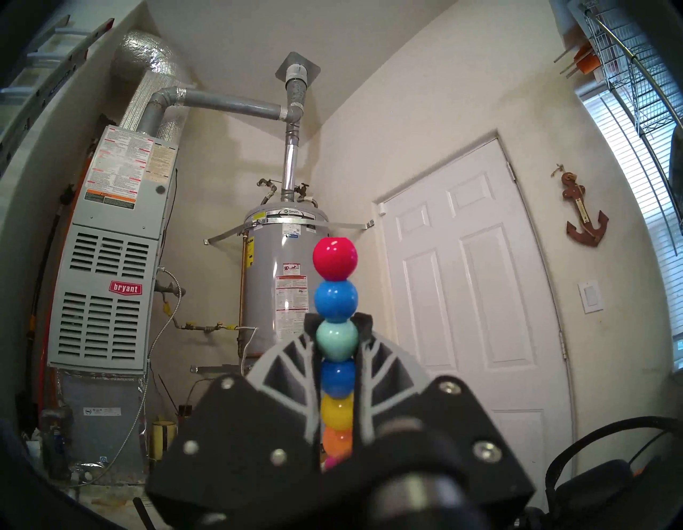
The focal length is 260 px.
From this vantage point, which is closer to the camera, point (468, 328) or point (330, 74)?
point (468, 328)

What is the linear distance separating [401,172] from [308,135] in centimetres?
147.0

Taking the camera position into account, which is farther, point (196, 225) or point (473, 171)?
point (196, 225)

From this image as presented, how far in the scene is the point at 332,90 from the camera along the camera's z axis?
216.7 cm

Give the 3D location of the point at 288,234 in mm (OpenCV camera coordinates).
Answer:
(-319, -182, 1615)

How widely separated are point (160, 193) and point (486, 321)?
1.55 meters

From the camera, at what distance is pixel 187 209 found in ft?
6.01

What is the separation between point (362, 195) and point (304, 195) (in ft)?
1.94

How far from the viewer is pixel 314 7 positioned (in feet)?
4.86

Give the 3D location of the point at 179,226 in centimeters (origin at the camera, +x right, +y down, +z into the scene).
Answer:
(-114.6, -26.5, 176.1)

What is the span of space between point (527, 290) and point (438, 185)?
2.425ft

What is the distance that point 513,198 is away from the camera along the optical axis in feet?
3.60

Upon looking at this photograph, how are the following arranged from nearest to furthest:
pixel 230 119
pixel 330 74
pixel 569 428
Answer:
pixel 569 428
pixel 330 74
pixel 230 119

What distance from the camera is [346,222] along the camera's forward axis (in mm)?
1955

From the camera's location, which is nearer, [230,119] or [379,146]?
[379,146]

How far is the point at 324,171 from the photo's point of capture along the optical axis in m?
2.36

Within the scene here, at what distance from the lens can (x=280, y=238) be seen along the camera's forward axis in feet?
5.26

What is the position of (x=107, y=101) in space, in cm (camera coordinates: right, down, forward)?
(-167.7, -117.3, 144.5)

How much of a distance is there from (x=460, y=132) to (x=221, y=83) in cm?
193.6

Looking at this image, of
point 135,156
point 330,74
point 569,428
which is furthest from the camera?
point 330,74

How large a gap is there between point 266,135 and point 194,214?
4.012 ft

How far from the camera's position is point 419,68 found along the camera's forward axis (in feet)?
5.35

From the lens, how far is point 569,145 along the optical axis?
2.915 ft
